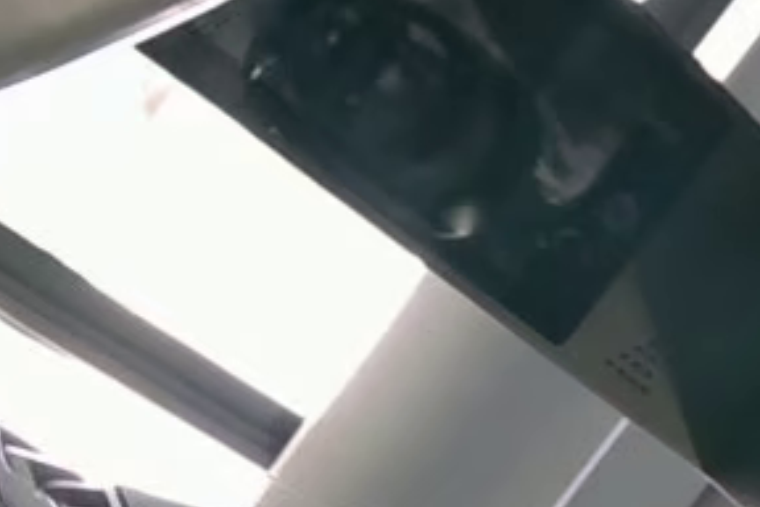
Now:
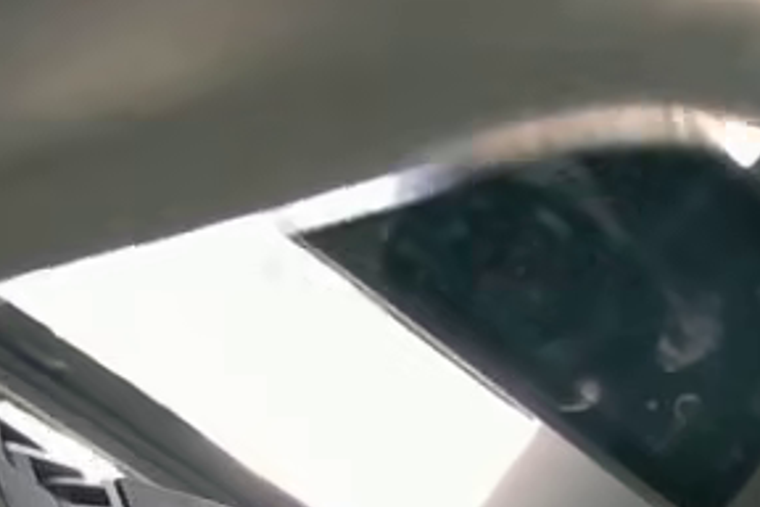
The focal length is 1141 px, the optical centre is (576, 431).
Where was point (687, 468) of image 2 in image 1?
[541, 288]
